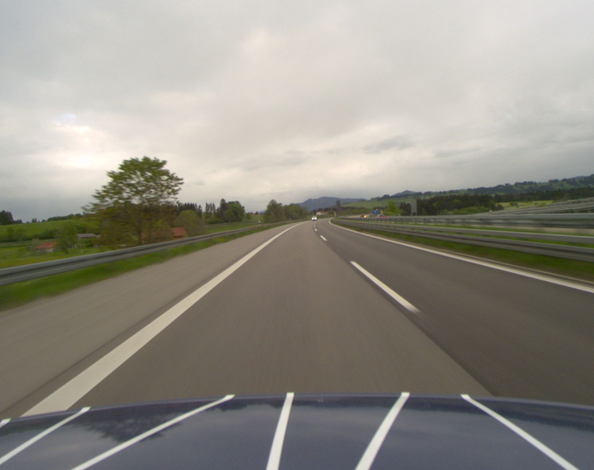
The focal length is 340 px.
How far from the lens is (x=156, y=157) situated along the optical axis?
90.0 feet

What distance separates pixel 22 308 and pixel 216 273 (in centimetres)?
500

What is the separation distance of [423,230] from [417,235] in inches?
76.5

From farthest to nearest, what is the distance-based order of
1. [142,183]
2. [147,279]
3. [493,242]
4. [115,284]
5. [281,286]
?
[142,183], [493,242], [147,279], [115,284], [281,286]

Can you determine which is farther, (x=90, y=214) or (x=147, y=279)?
(x=90, y=214)

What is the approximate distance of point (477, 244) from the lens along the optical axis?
40.9 ft

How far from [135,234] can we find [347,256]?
1782 cm

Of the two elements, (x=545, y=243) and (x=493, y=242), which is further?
(x=493, y=242)

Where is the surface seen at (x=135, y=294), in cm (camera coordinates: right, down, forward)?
(-382, 138, 800)

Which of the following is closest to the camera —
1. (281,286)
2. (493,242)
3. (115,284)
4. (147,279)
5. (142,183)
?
(281,286)

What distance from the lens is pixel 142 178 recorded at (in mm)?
28727

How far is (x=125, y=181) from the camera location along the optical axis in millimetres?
25175

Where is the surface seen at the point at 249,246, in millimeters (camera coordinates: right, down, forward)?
(-2988, 657, 21026)

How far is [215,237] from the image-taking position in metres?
22.7

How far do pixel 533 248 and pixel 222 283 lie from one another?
27.7 ft

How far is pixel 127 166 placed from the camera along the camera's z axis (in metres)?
25.5

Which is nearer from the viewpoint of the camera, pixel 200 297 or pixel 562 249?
pixel 200 297

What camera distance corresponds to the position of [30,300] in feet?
23.4

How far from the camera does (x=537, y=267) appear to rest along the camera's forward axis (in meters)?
9.05

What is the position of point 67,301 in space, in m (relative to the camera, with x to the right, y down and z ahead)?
(-5.05, 1.45, 7.44)

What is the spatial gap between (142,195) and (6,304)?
2244cm

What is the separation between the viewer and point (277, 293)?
7.66 metres

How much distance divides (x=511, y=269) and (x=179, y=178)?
26.0 meters
